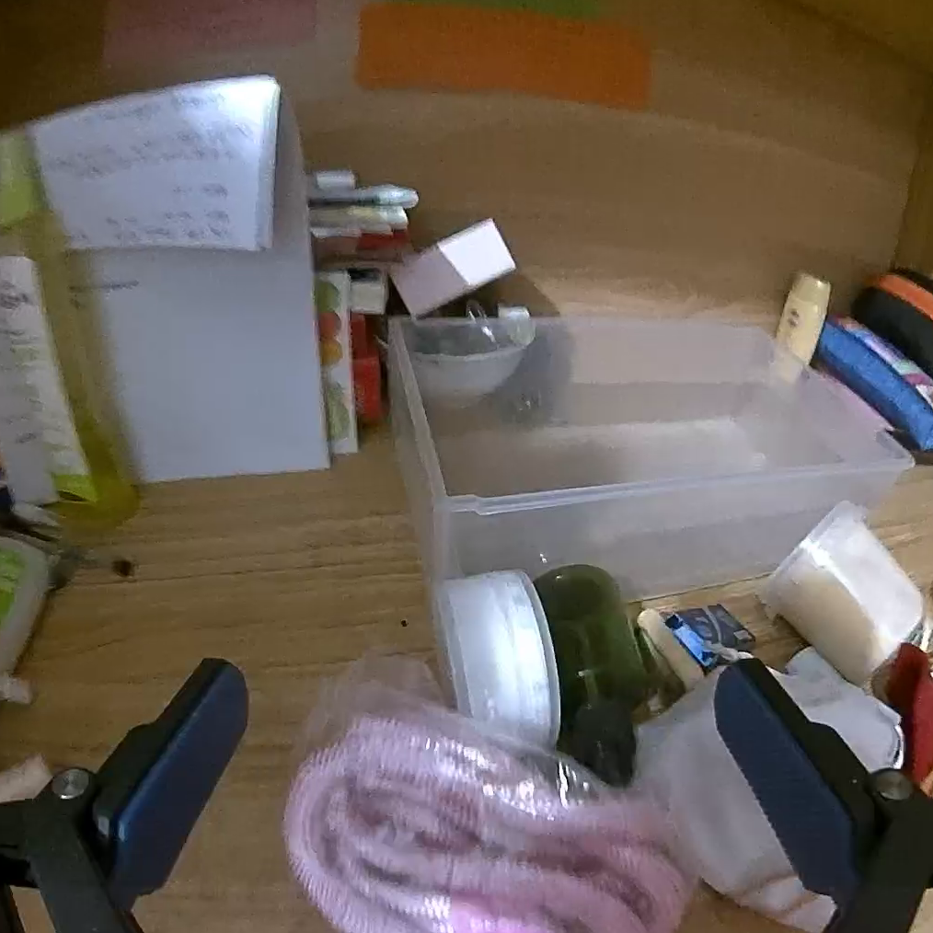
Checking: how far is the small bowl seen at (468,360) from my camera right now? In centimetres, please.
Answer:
31.6 centimetres.
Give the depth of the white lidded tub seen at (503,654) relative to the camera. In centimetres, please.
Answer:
15.7 centimetres.
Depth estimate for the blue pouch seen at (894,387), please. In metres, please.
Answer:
0.359 metres.
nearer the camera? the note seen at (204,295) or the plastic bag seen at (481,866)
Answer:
The plastic bag.
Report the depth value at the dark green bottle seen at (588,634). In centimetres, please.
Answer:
19.2 centimetres.
